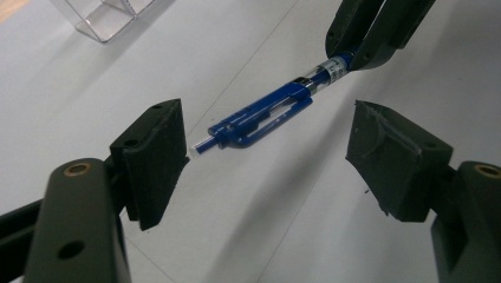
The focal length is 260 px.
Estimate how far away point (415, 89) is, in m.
0.17
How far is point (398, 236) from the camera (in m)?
0.13
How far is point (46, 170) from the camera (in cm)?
18.9
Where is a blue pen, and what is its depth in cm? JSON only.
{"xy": [244, 127], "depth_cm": 11.0}
